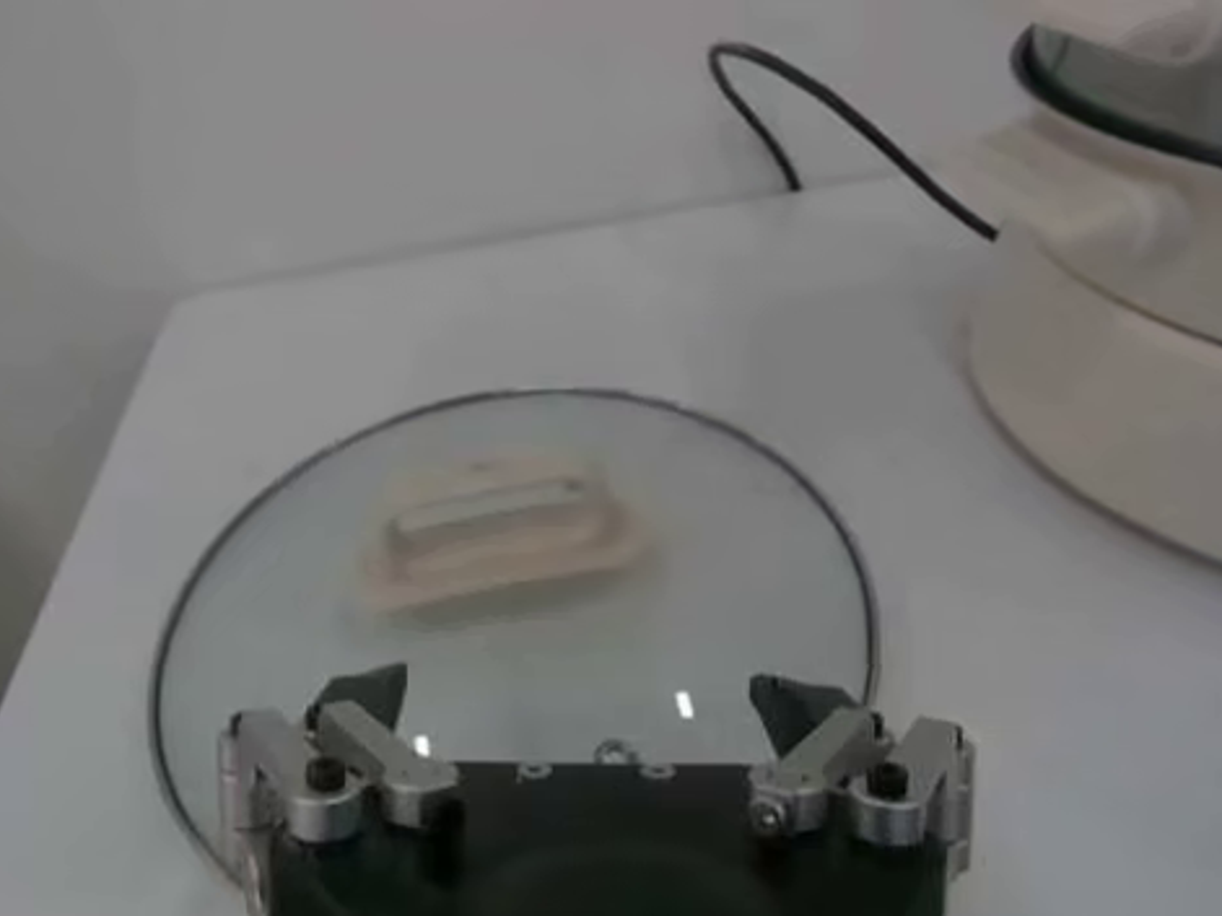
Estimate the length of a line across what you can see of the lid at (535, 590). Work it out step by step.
Actual size ≈ 28.0 cm
Opposite edges: (162, 645), (850, 544)
Apparent size = √((850 − 162)² + (645 − 544)²) = 695 px
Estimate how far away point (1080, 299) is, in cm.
32.0
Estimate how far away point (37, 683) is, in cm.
34.3
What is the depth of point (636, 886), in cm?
13.0
